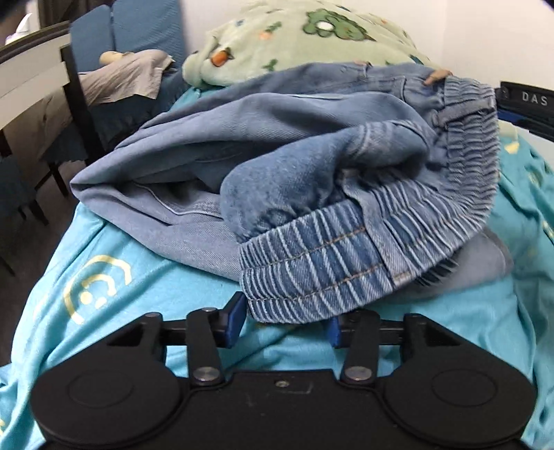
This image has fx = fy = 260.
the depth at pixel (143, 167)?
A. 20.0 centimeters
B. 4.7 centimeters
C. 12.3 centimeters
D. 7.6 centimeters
A
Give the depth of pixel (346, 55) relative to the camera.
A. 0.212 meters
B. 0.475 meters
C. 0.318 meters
B
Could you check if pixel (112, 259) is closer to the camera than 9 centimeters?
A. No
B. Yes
A
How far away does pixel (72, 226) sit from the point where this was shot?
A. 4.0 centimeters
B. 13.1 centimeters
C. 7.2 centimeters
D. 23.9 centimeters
D
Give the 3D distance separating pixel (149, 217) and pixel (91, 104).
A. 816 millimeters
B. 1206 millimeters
A
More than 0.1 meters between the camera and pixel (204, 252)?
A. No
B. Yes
B
